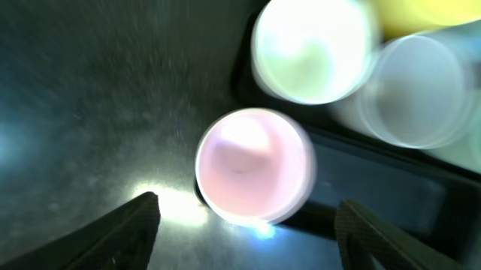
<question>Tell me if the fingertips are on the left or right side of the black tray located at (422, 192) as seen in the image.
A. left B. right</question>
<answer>A. left</answer>
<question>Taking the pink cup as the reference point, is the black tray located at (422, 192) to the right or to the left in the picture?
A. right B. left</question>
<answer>A. right</answer>
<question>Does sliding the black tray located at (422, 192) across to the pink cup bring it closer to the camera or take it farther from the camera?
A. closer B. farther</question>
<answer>A. closer</answer>
